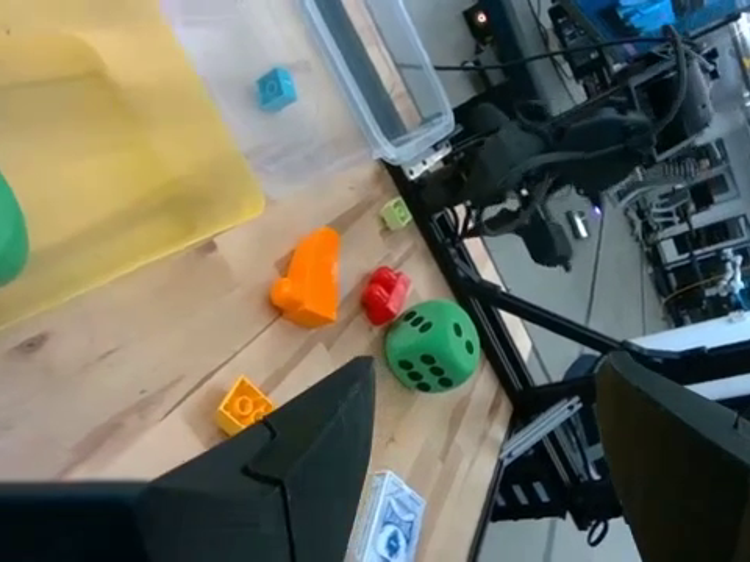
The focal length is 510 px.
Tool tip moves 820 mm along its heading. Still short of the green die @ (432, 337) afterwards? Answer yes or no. No
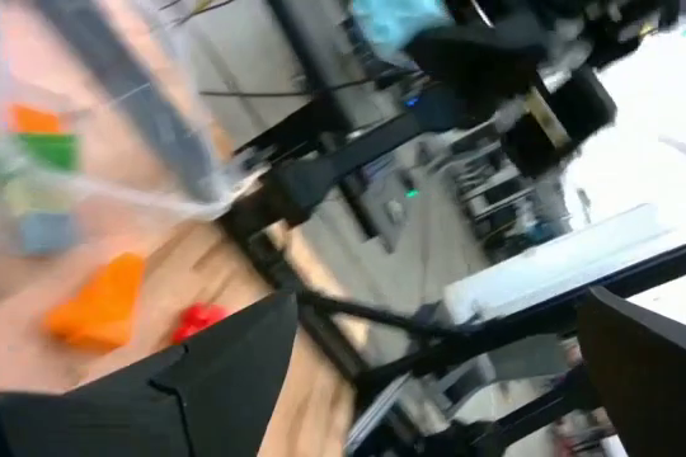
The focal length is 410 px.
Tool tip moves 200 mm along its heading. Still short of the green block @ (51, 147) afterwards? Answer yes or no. Yes
